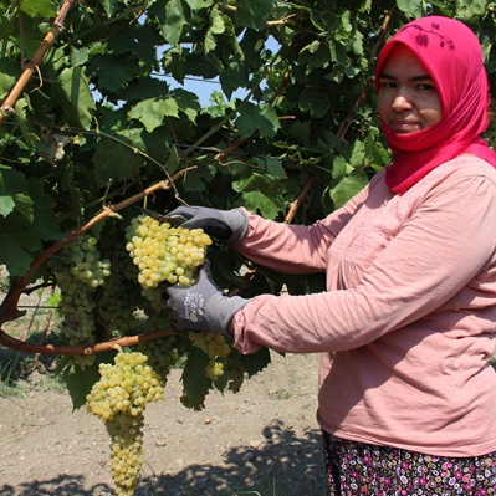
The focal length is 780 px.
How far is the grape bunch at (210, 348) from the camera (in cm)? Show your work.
Edge pixels: (193, 332), (217, 380)
Actual size ≈ 16.6 cm
Size in pixels = √((217 − 193)² + (380 − 332)²) = 54 px
Distance from the camera = focal length × actual size ÷ size in pixels = 780 × 16.6 ÷ 54 = 239.8 cm
